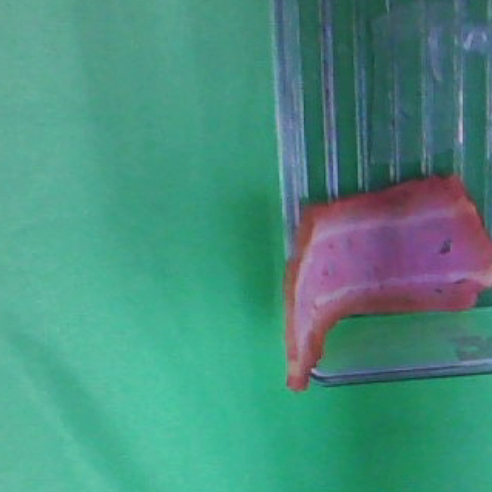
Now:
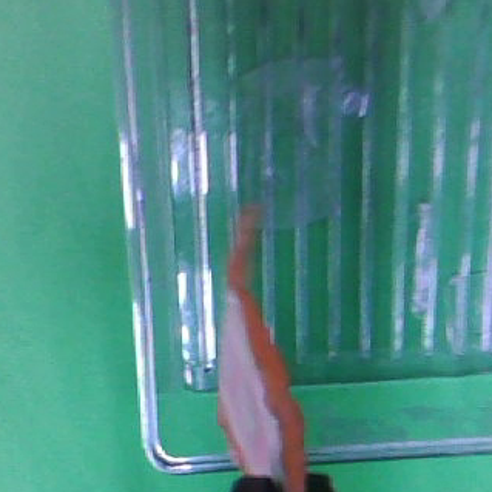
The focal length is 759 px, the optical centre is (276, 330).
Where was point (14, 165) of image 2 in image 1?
[161, 109]
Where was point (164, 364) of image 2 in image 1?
hidden
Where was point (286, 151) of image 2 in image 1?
[413, 85]
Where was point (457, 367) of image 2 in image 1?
out of view
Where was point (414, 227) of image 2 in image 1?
out of view
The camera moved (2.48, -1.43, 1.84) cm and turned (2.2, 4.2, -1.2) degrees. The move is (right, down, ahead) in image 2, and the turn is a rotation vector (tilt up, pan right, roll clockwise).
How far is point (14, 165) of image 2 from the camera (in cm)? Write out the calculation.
Match in image 1: (161, 109)
Lens distortion: small
Without the rotation = (161, 109) rotated by (-2.2, -4.2, 1.2) degrees = (109, 135)
Disparity in x = 109 - 14 = 95 px
Pixels from centre = 109 - 276 = -167 px
Depth = (focal length * move right - pixels from centre * move ahead) / disparity = (759 * 2.48 - (-167) * 1.84) / 95 = (1882.32 - (-307.28)) / 95 = 2189.6 / 95 = 23.0 cm
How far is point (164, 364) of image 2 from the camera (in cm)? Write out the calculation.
Match in image 1: hidden, so can't triangulate
Estimated depth ≈ 25.8 cm
